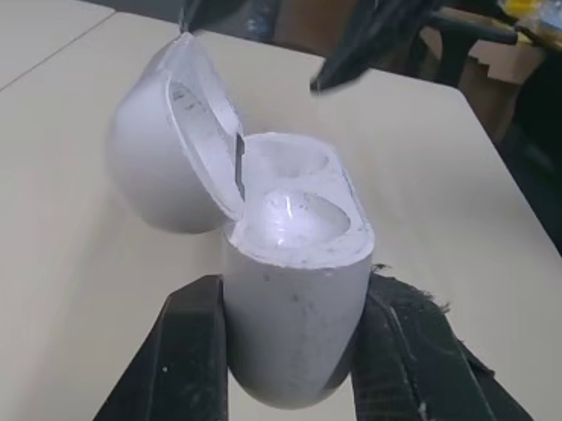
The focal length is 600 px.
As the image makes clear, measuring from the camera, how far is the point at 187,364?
6.8cm

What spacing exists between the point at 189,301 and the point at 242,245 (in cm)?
1.1

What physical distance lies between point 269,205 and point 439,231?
309 millimetres

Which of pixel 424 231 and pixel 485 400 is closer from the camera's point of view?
pixel 485 400

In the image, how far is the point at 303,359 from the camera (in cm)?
7.8

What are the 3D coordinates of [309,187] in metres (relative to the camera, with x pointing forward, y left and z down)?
(0.085, -0.004, -0.003)

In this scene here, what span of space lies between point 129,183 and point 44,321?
171 mm

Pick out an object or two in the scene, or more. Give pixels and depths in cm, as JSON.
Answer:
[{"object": "opened earbud case", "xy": [290, 288], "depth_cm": 7.4}]

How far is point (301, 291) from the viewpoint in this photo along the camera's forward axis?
74 mm

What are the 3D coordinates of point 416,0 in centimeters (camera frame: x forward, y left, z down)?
(18.9, -4.1, -6.4)

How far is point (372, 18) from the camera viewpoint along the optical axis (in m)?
0.179

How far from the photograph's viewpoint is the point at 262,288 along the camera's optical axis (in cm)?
7.5

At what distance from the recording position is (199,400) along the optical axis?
0.209ft

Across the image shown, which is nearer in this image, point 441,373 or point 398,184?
point 441,373

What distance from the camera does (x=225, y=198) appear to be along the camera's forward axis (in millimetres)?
80

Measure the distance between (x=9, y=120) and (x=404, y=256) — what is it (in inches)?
9.85

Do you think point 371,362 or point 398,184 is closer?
point 371,362

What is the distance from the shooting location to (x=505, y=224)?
0.409 meters
